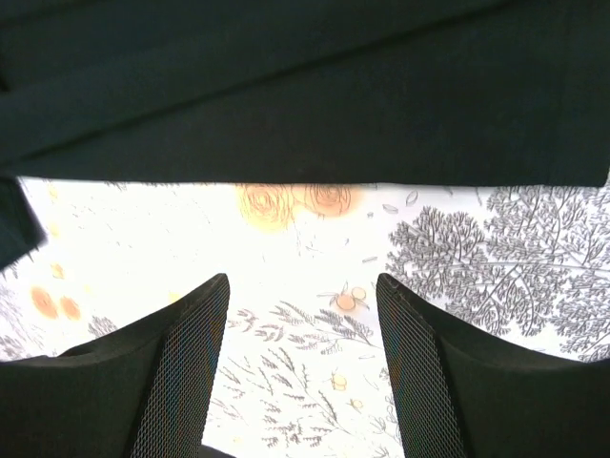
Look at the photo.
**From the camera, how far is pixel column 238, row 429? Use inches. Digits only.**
12

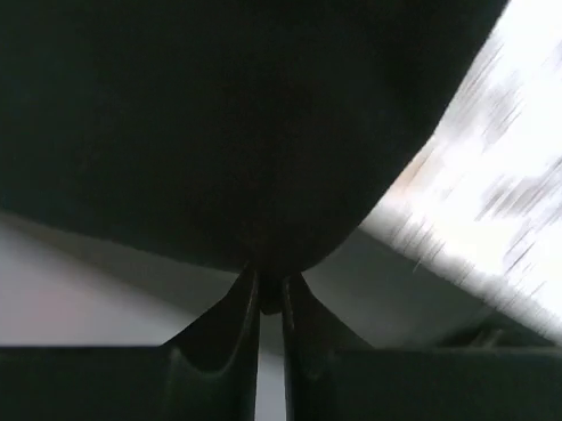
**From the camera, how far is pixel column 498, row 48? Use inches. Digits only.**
4

